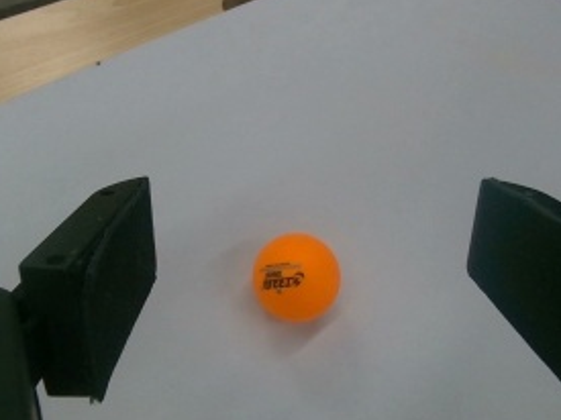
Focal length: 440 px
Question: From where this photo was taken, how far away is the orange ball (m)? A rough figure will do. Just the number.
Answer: 0.19

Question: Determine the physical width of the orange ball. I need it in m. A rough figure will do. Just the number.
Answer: 0.04

